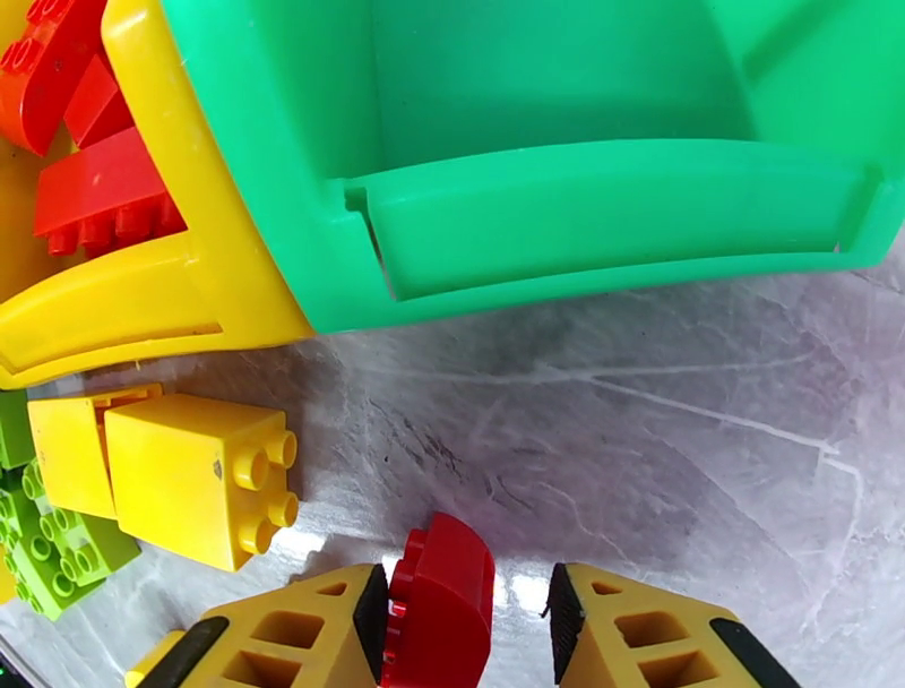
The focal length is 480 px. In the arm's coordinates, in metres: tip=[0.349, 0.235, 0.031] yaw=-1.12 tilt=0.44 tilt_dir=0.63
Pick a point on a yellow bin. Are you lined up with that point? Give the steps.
Yellow bin: pixel (203, 287)
Where the gripper would land: (475, 584)
Offset right in the image ≈ -0.044 m
Offset up in the image ≈ 0.060 m
Image right, in the arm's axes = (cos(yaw), sin(yaw)) = (cos(-1.12), sin(-1.12)) = (0.436, -0.900)
Image up, in the arm's axes = (-sin(yaw), cos(yaw)) = (0.900, 0.436)
Move = offset right * image right + offset up * image up = -0.044 * (0.436, -0.900) + 0.060 * (0.900, 0.436) = (0.035, 0.066) m
Goal = tip + move = (0.349, 0.235) + (0.035, 0.066) = (0.384, 0.301) m
Distance to move = sqrt(0.035^2 + 0.066^2) = 0.075 m
Lined up (within 0.02 m)? 0.075 >= 0.02, so no
